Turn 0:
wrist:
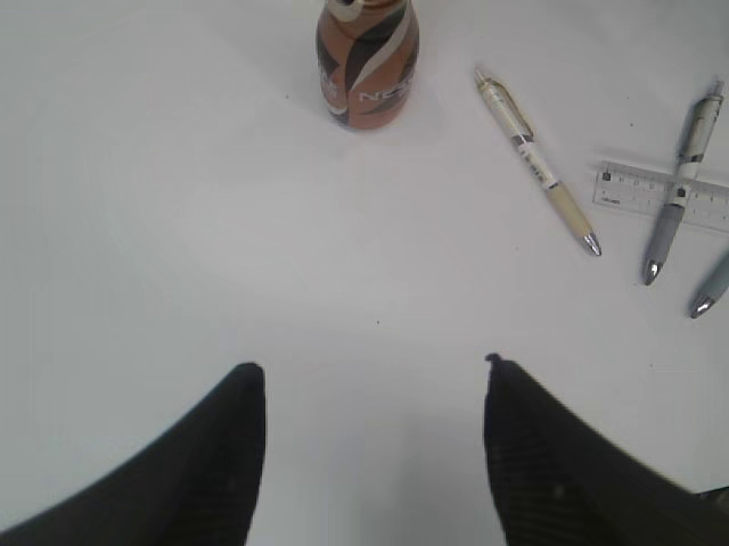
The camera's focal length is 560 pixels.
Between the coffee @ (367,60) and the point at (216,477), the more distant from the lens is the coffee @ (367,60).
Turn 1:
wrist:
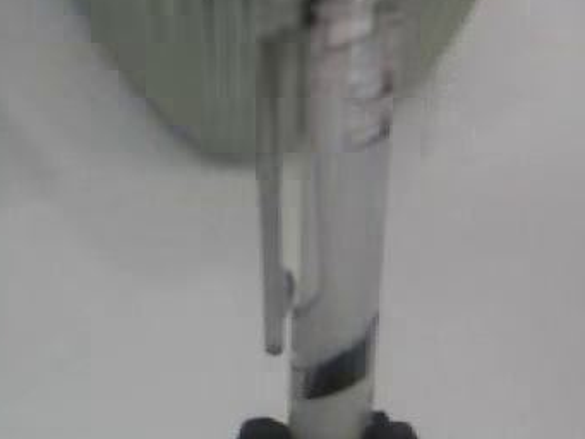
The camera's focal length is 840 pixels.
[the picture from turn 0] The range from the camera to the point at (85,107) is 37.1 cm.
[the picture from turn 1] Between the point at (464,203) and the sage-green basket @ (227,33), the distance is 10.4 cm.
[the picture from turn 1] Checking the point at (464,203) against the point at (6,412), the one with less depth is the point at (6,412).
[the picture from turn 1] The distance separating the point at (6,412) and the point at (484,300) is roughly 15.7 cm.
